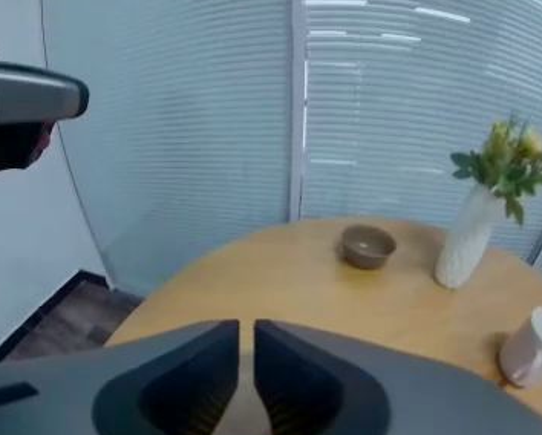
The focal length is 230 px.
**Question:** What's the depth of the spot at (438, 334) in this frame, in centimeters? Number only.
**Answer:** 31.9

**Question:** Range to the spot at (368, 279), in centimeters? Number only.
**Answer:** 43.8

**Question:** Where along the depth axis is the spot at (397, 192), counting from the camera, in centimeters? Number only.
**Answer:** 71.5

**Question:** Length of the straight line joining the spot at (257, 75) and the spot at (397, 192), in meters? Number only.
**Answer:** 0.567

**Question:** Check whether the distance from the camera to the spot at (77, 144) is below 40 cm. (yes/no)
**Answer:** no

